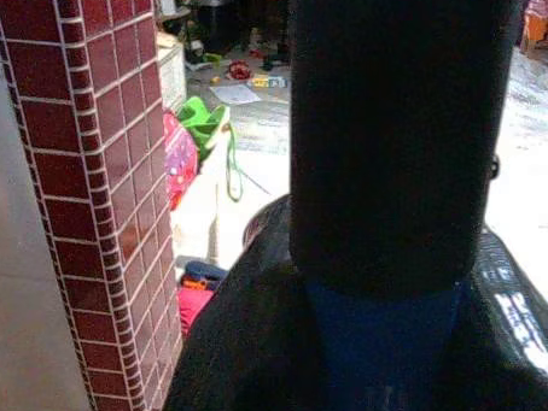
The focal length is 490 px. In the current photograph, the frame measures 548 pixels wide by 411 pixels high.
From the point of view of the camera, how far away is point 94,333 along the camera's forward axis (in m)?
0.589

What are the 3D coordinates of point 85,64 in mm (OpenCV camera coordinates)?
(-157, -119, 421)

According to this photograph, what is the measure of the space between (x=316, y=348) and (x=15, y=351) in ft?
2.269

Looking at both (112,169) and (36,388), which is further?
(36,388)

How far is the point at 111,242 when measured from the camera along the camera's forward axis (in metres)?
0.515

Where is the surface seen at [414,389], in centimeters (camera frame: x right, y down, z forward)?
(1.9, 2.5, 6.5)

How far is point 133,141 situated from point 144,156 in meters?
0.035

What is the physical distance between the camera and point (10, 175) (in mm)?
493

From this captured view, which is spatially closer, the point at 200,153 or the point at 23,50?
the point at 23,50

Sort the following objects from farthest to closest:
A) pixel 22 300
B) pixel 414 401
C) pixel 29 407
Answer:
pixel 29 407
pixel 22 300
pixel 414 401

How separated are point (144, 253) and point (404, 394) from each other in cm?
56.3

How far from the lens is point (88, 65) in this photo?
1.392 feet

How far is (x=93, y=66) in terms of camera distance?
1.420 ft

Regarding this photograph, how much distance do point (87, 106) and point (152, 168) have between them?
0.551 feet

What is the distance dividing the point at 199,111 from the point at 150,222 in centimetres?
53.8

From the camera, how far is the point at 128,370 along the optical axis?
0.616 meters

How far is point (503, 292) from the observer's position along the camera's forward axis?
64 millimetres

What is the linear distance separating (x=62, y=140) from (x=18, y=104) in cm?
4.5

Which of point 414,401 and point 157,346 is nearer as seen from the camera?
point 414,401

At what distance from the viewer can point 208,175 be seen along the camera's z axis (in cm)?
101.4

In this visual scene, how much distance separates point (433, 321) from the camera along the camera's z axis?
61 millimetres

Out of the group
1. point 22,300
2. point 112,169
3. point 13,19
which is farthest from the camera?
point 22,300

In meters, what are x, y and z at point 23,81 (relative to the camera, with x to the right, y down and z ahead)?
(-0.210, -0.105, 0.429)
